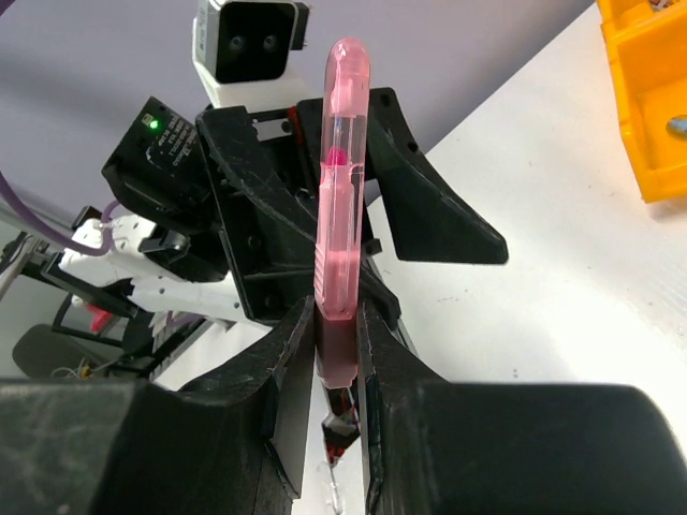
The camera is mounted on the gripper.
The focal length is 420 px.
Input: Could you tell me how long the pink marker near (347, 79) is in the real world?
Output: around 10.9 cm
Input: What gripper opening do I need for the pink marker near (347, 79)?
Output: around 1.3 cm
